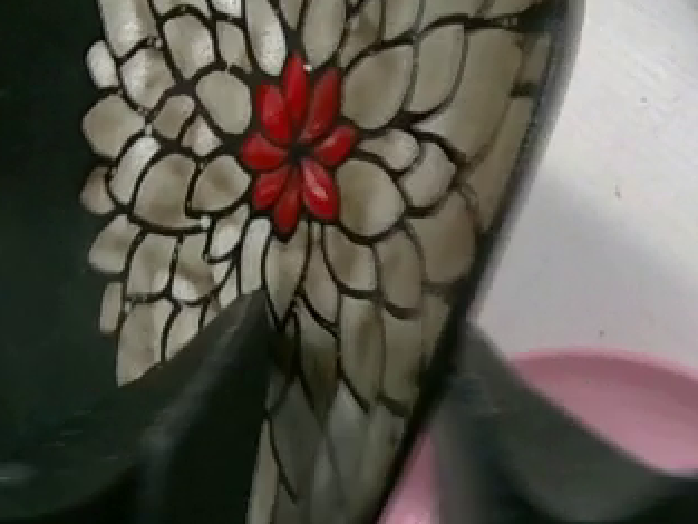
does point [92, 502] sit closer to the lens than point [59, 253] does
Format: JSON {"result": true}
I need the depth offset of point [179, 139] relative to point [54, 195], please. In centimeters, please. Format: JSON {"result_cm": -3.0}
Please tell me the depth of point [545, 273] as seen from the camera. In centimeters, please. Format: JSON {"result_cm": 30.6}
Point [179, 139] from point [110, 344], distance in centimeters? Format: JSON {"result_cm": 4.8}
